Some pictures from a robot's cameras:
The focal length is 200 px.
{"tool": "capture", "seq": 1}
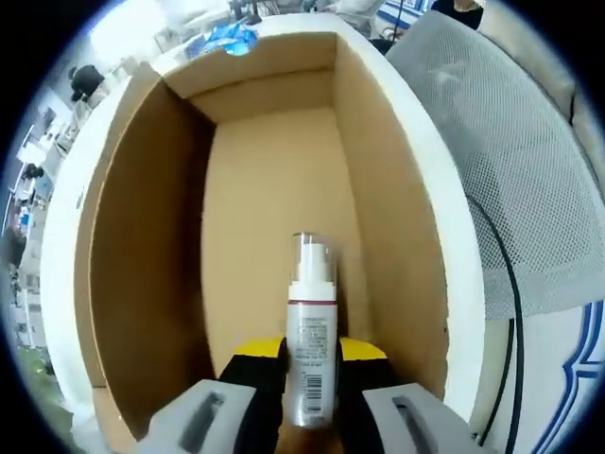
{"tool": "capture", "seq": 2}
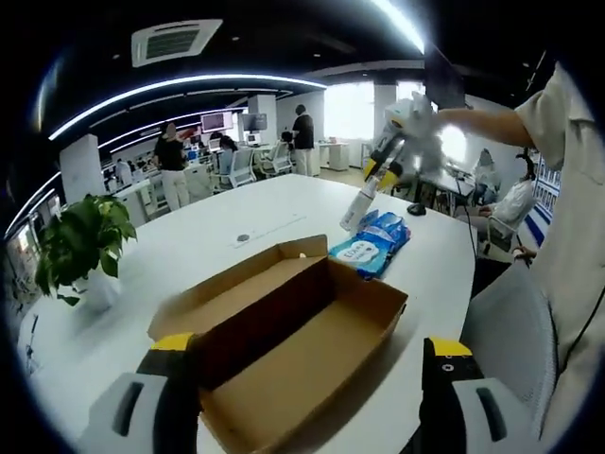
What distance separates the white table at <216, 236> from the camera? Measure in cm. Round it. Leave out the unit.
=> 59
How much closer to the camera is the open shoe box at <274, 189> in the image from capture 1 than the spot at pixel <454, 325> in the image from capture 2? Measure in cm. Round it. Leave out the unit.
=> 14
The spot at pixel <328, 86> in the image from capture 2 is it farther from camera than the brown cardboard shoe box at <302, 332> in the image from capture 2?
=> Yes.
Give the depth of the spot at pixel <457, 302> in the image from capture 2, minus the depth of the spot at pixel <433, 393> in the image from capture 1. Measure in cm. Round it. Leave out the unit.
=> 29
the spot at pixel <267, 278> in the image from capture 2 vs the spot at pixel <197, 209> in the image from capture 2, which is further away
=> spot at pixel <197, 209> in the image from capture 2
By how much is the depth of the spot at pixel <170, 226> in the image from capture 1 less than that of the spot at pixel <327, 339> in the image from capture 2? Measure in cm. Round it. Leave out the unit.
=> 17
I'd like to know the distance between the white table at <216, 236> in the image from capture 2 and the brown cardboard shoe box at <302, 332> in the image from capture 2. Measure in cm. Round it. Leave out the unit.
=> 45
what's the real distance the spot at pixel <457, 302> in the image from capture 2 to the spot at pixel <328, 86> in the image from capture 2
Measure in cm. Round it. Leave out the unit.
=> 586
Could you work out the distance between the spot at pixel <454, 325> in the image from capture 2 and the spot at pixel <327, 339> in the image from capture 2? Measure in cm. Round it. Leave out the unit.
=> 25
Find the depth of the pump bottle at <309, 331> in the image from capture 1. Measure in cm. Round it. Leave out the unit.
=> 10
